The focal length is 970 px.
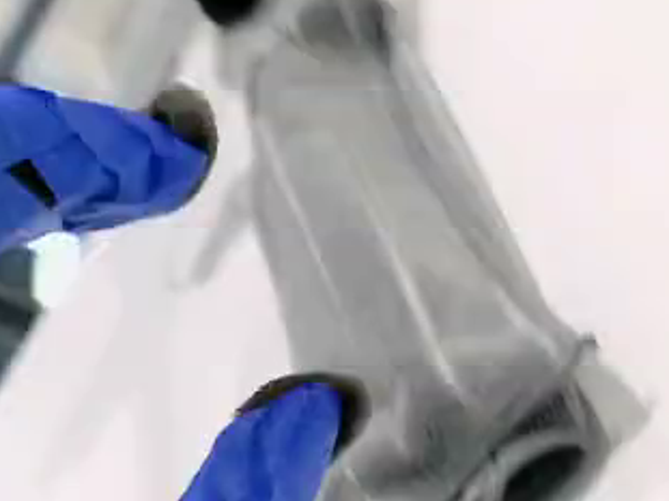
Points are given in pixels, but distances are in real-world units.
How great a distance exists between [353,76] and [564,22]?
4.10 inches

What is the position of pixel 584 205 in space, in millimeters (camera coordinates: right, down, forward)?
(72, -13, 276)

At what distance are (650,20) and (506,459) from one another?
0.451ft

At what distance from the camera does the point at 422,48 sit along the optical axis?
0.40 meters

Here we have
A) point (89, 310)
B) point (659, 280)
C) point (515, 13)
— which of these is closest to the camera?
point (659, 280)

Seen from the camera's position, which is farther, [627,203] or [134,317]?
[134,317]

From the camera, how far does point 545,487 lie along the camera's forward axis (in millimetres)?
244

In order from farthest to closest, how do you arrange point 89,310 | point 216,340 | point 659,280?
point 89,310 → point 216,340 → point 659,280

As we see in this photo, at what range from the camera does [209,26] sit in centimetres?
69.2

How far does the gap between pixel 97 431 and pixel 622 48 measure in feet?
1.30

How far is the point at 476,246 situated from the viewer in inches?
11.61

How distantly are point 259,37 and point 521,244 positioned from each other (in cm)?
33.8

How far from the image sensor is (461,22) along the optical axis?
1.254 ft

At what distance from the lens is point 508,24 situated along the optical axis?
1.150 ft

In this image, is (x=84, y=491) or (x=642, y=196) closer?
(x=642, y=196)

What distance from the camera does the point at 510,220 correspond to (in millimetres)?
305

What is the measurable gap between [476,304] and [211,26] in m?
0.47

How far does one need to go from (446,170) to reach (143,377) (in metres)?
0.28

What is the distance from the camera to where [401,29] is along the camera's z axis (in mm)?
426

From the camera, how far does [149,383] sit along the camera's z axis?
53.7 centimetres

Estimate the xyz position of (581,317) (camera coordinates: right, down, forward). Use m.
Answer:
(0.067, 0.018, 0.259)

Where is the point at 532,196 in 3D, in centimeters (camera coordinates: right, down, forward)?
(6.1, -1.7, 29.9)

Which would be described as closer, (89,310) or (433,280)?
(433,280)
